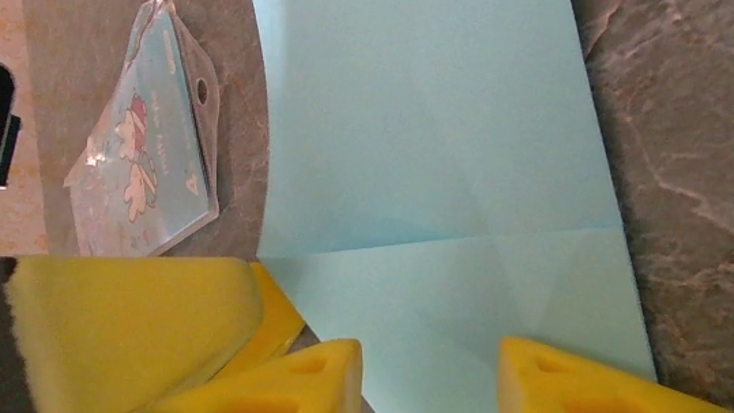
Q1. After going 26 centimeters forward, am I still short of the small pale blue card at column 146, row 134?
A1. nope

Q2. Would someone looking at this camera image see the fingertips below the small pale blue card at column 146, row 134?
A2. yep

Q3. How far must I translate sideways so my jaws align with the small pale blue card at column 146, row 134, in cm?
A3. 11.8 centimeters left

